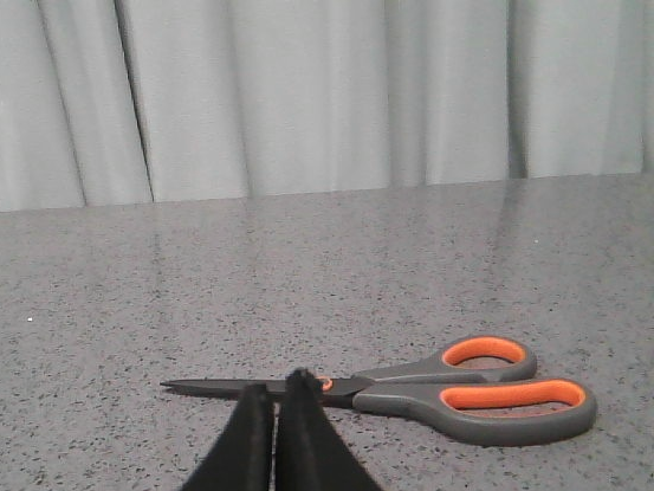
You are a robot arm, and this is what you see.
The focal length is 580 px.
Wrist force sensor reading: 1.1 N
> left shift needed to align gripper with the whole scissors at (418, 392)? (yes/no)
No
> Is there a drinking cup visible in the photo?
No, there is not.
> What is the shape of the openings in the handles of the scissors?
The openings in the handles are elongated ovals.
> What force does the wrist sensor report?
1.1 N
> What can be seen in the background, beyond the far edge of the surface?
Pale, hanging curtains can be seen in the background.
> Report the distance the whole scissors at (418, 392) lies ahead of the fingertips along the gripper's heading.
About 0.134 m
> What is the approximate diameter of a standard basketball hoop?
A standard basketball hoop is approximately 46 centimetres (18 inches) in diameter.
